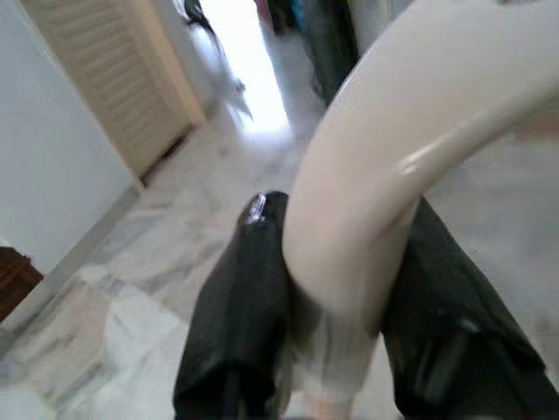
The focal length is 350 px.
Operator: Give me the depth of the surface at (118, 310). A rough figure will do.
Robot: Approx. 44 inches
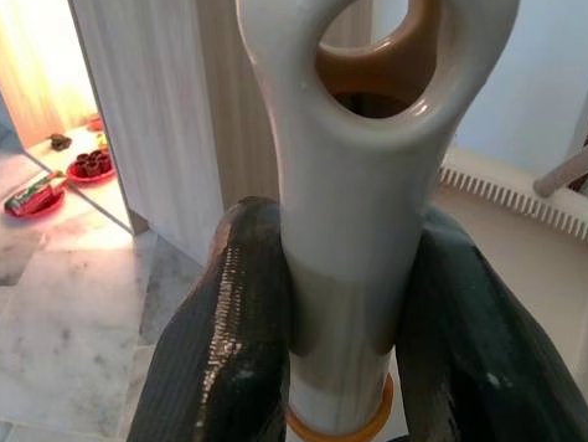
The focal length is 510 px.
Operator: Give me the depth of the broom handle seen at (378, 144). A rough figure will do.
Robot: Approx. 2 inches
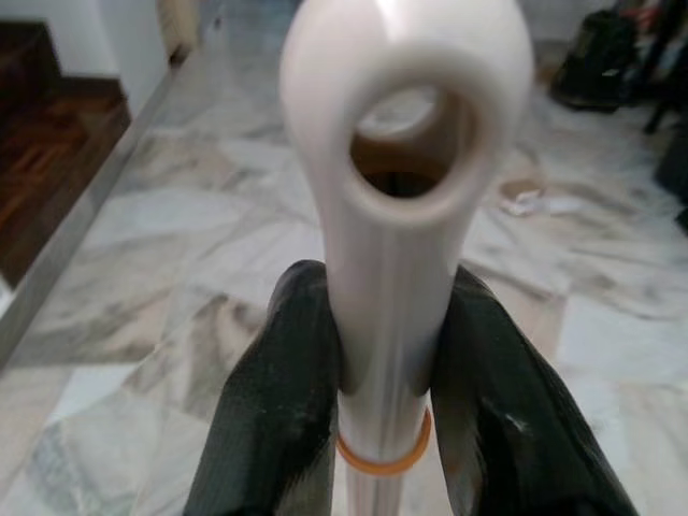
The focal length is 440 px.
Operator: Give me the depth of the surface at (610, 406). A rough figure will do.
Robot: Approx. 36 inches
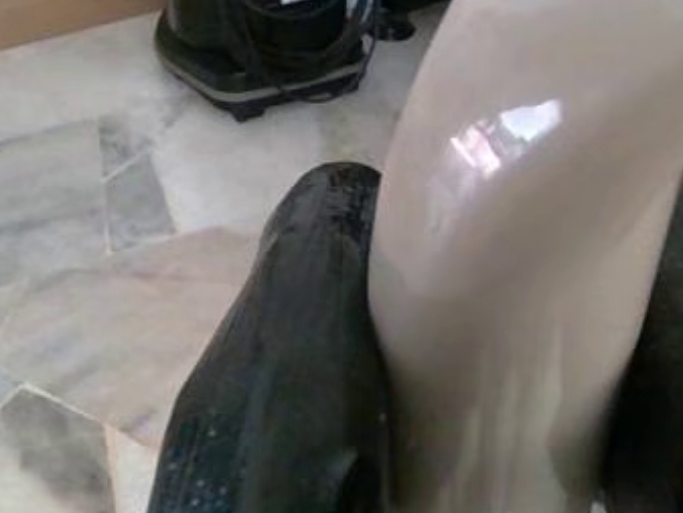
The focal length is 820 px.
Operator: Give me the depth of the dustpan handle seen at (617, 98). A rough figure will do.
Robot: Approx. 3 inches
